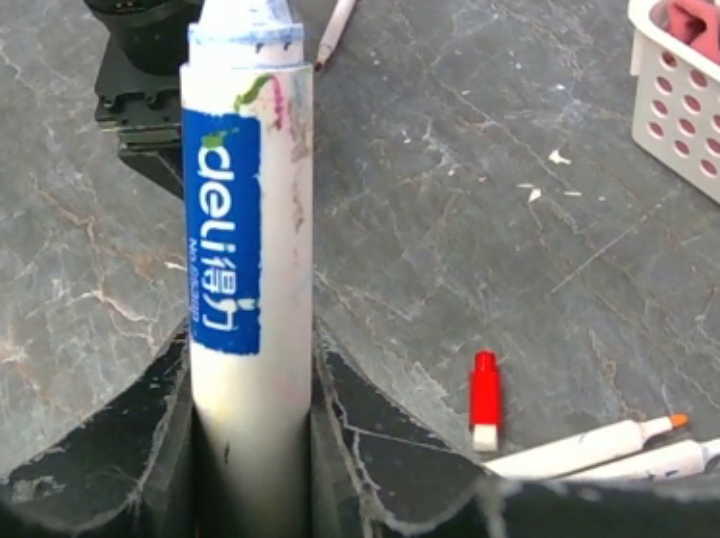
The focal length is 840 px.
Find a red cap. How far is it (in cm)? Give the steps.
Location: (487, 378)
Opposite edges: (485, 349), (485, 423)
Apparent size = 423 − 349 = 74 px
Real size ≈ 3.1 cm
Distance from the camera = focal length × real size / apparent size = 840 × 3.1 / 74 = 35.2 cm
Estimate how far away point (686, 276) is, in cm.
36.2
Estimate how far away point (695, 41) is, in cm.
32.9
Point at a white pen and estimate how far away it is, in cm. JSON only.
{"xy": [612, 448], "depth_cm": 32.2}
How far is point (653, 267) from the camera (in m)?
0.368
